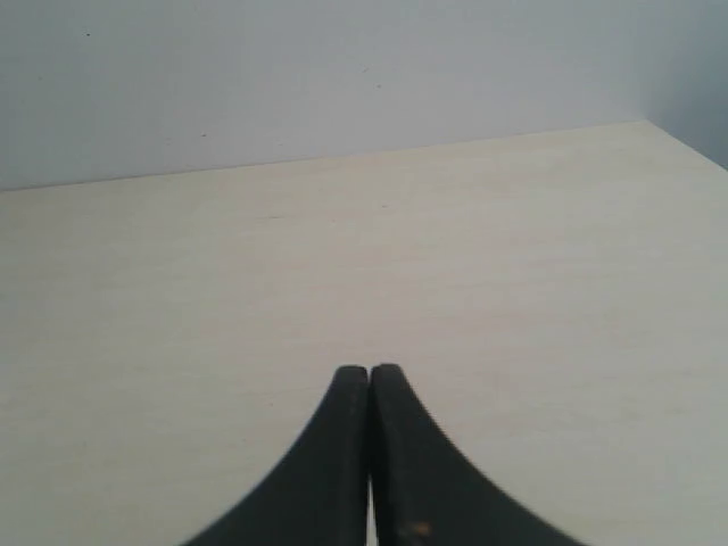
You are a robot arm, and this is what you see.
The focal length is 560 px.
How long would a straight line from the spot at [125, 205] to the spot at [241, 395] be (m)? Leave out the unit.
0.329
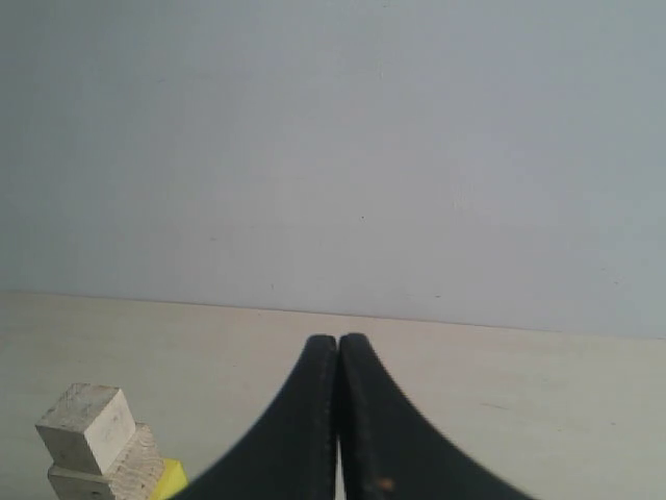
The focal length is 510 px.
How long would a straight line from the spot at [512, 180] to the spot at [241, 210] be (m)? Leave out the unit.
0.358
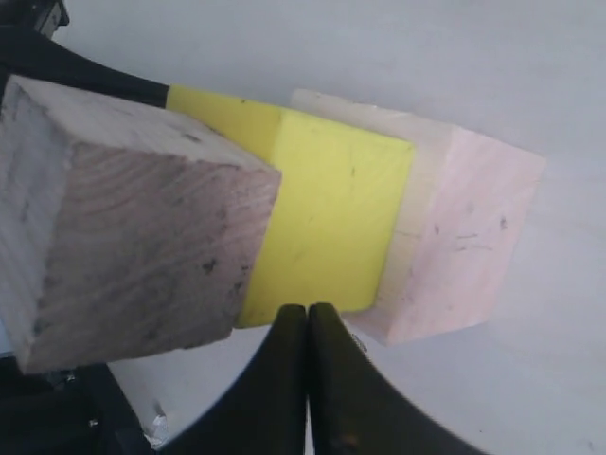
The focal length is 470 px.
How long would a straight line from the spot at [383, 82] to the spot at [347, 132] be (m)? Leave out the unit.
0.145
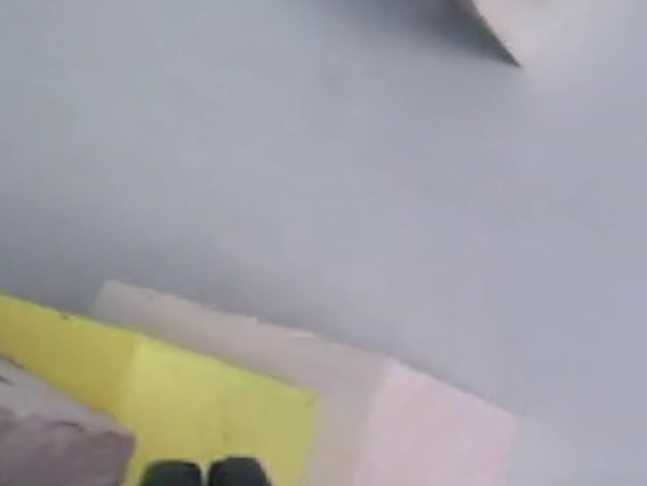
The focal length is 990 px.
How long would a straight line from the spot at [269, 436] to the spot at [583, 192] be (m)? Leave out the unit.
0.124
